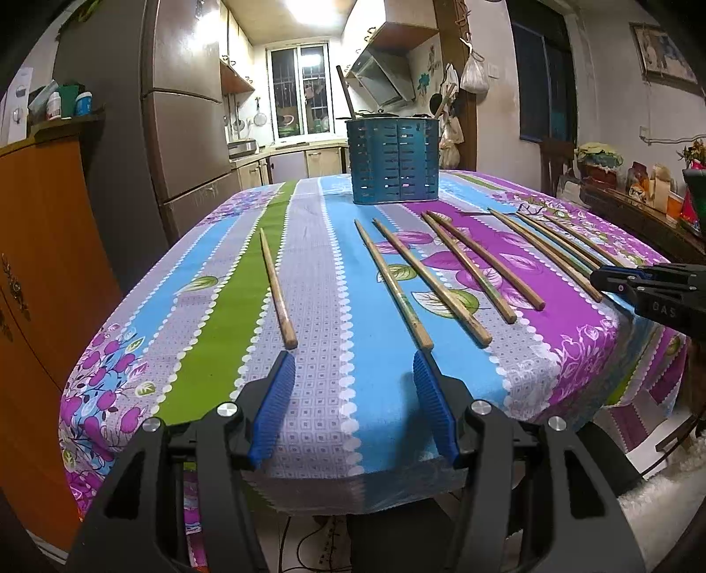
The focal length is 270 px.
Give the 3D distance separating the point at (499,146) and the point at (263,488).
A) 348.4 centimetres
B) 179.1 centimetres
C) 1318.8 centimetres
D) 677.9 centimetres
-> B
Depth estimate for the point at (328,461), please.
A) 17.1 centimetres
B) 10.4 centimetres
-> B
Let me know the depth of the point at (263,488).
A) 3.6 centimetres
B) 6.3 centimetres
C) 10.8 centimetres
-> C
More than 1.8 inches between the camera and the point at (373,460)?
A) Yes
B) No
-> A
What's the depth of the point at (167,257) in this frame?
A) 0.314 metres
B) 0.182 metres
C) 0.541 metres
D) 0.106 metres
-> A
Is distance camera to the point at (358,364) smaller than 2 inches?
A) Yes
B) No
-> B
